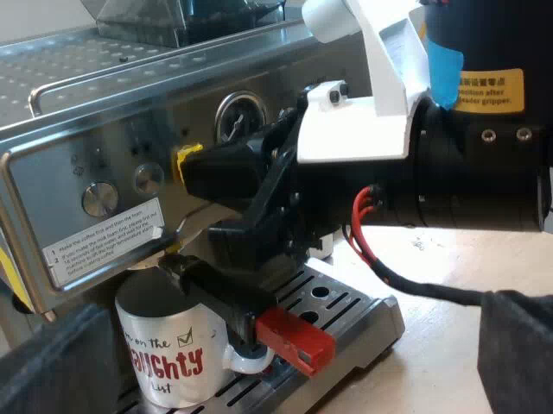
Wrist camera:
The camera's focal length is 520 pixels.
Suppose the yellow tag at x=492, y=90 and the round gauge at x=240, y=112 were shifted, keeping their distances from the camera, so it looked straight through both. Which would be in front, the yellow tag at x=492, y=90 or the round gauge?
the yellow tag
In a depth map coloured red for near and blue for far, would the yellow tag at x=492, y=90 be redder than the mug?
yes
Suppose a robot drags the mug a little to the right. Relative to the image, is that toward the centre or away from the centre?
toward the centre
From the camera's view, the yellow tag at x=492, y=90 is on which side of the round gauge: left or right?
right
If your eyes travel up the frame, which of the mug or the round gauge is the final one they meet?
the round gauge
Looking through the camera, which side of the round gauge does the yellow tag at x=492, y=90 not sit on, left or right?
left
